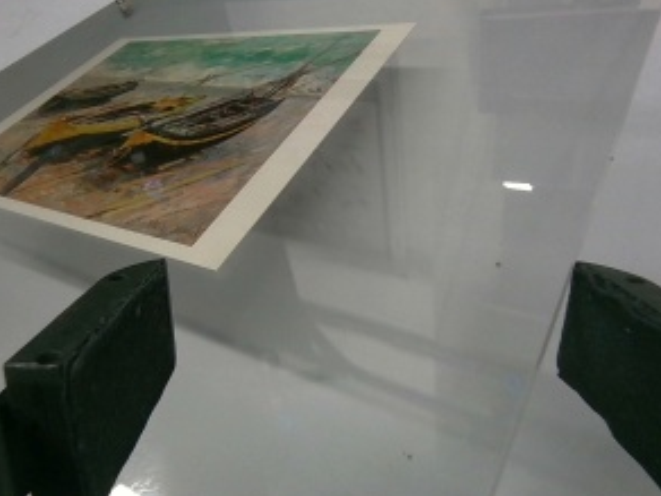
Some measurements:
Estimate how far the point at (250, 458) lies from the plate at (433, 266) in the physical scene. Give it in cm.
8.0 cm
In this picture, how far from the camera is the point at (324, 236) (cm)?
17.7 cm
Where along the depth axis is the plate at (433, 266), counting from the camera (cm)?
15.5 cm
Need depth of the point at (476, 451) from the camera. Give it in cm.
12.3 cm
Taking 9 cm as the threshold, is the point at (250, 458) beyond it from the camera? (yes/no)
yes
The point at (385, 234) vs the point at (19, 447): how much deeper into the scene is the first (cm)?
10.5 cm
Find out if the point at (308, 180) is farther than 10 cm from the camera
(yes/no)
yes
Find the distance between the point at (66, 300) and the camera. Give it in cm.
21.3 cm
